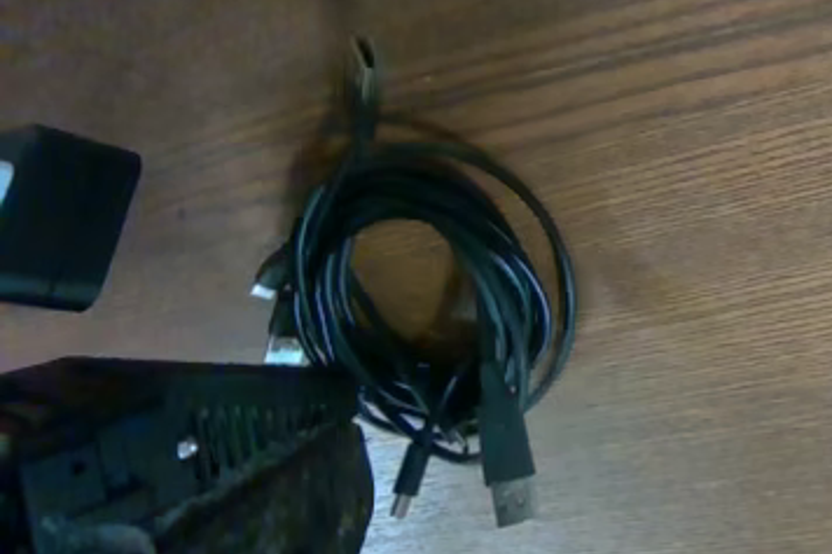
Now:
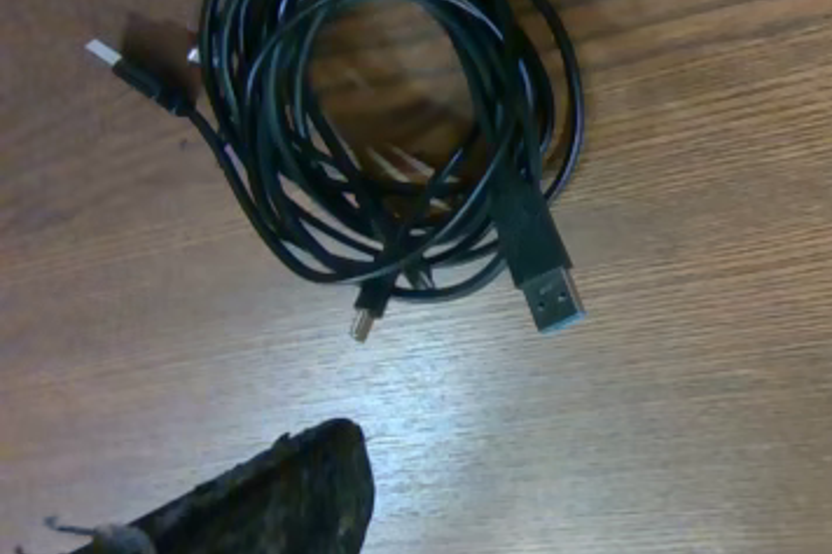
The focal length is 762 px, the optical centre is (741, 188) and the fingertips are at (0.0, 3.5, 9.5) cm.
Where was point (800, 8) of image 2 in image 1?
[733, 86]
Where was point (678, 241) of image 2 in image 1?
[632, 292]
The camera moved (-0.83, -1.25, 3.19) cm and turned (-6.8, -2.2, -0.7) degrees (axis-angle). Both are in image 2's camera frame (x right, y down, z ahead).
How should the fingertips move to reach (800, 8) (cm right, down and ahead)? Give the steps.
In image 1: (733, 86)
Lens distortion: small
Without the rotation = (733, 86) rotated by (6.8, 2.2, 0.7) degrees = (764, -8)
Parallax in x = 764 − 800 = -36 px
Pixels from centre = 764 − 741 = 23 px
Depth = (focal length × move right − pixels from centre × move ahead) ÷ parallax = (762 × (-0.83) − 23 × 3.19) ÷ (-36) = (-632.46 − 73.37) ÷ (-36) = -705.83 ÷ (-36) = 19.6 cm
Right of the camera = (x − centre x) × depth ÷ focal length = (800 − 741) × 19.6 ÷ 762 = 1.5 cm
Down from the camera = (y − centre y) × depth ÷ focal length = (8 − 188) × 19.6 ÷ 762 = -4.6 cm
From the fingertips = (right, down, depth) − fingertips = (1.5, -4.6, 19.6) − (0.0, 3.5, 9.5) = (1.5, -8.1, 10.1) cm
Between the fingers? no
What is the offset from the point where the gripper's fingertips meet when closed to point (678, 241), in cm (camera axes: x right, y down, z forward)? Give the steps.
In image 1: (632, 292)
Lens distortion: small
Without the rotation = (632, 292) rotated by (6.8, 2.2, 0.7) degrees = (662, 200)
Parallax in y = 200 − 241 = -41 px
Pixels from centre = 200 − 188 = 12 px
Depth = (focal length × move down − pixels from centre × move ahead) ÷ parallax = (762 × (-1.25) − 12 × 3.19) ÷ (-41) = (-952.5 − 38.28) ÷ (-41) = -990.78 ÷ (-41) = 24.2 cm
Right of the camera = (x − centre x) × depth ÷ focal length = (678 − 741) × 24.2 ÷ 762 = -2.0 cm
Down from the camera = (y − centre y) × depth ÷ focal length = (241 − 188) × 24.2 ÷ 762 = 1.7 cm
From the fingertips = (right, down, depth) − fingertips = (-2.0, 1.7, 24.2) − (0.0, 3.5, 9.5) = (-2.0, -1.8, 14.7) cm
Between the fingers? no
